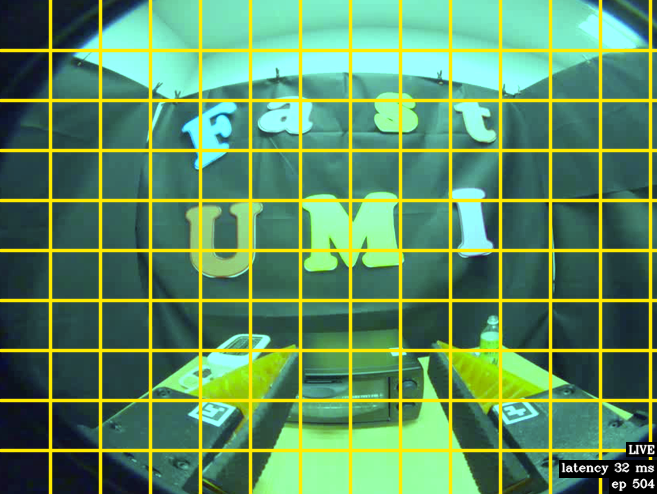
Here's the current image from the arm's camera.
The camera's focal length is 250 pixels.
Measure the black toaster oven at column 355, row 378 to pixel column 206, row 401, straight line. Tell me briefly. Best guess: 38.9 centimetres.
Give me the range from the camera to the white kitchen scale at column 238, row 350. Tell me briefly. Approximately 57.8 centimetres.
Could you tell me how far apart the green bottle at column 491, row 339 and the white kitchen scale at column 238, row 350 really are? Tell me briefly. Approximately 65.8 centimetres.
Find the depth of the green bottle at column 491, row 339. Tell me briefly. I'd estimate 51.2 centimetres.
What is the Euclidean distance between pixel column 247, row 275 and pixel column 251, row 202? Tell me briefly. The distance is about 30.0 centimetres.
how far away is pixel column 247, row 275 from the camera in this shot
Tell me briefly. I'd estimate 86.1 centimetres.
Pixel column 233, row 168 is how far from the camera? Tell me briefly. About 90.4 centimetres.
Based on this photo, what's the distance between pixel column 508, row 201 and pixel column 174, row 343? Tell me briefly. Straight line: 155.5 centimetres.
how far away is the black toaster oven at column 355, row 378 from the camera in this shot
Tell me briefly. That's 39.2 centimetres.
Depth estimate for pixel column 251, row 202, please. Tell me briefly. Roughly 89.0 centimetres.
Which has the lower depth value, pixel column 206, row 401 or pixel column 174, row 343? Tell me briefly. Pixel column 206, row 401 is closer to the camera.
